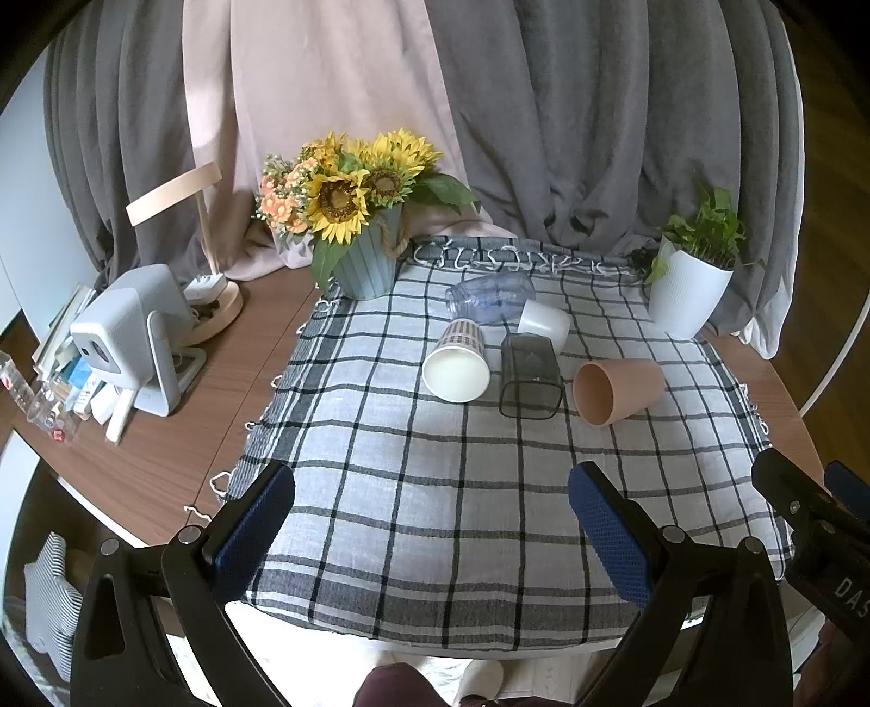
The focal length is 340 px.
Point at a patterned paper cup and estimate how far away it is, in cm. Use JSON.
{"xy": [458, 361], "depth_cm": 35.9}
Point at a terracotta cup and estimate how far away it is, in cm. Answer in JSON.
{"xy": [617, 391], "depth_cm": 30.7}
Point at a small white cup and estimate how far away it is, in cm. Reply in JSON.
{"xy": [544, 326], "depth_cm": 40.0}
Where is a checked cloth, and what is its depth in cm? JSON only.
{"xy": [435, 478], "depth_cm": 32.0}
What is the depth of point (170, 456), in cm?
33.4
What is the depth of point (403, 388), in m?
0.406
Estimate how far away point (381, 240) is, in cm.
47.1
